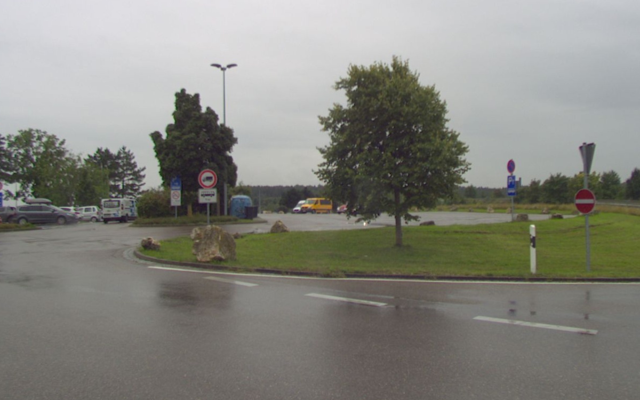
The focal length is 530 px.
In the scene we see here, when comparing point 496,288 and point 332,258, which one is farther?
point 332,258

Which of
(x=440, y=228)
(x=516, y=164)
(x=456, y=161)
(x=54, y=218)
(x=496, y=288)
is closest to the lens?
(x=496, y=288)

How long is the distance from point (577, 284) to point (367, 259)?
17.8 feet

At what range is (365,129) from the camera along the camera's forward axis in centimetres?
1532

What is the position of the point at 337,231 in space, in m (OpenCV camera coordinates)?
(0.68, 1.16, 19.97)

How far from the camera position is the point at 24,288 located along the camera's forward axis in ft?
31.9

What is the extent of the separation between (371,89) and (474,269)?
223 inches

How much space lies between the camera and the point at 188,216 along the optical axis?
106 ft

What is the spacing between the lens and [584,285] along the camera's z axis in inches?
412

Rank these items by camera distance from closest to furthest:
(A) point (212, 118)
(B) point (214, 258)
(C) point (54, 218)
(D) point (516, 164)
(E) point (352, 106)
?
(B) point (214, 258) → (E) point (352, 106) → (D) point (516, 164) → (A) point (212, 118) → (C) point (54, 218)

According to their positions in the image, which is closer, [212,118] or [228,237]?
[228,237]

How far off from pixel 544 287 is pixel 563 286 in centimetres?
56

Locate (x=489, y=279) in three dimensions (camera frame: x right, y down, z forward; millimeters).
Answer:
(3526, 1613, 11107)

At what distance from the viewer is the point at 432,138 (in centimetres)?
1450

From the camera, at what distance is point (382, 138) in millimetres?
15368

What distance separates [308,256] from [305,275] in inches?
142

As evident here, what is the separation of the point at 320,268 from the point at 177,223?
20.3m

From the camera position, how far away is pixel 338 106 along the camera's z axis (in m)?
15.9

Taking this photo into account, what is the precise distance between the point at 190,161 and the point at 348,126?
17.1 m

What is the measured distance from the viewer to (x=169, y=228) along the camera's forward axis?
30208mm

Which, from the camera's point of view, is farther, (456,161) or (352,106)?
(352,106)

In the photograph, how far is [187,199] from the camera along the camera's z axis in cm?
3202

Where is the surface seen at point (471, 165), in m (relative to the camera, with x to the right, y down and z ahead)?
(4.51, -0.99, 15.81)
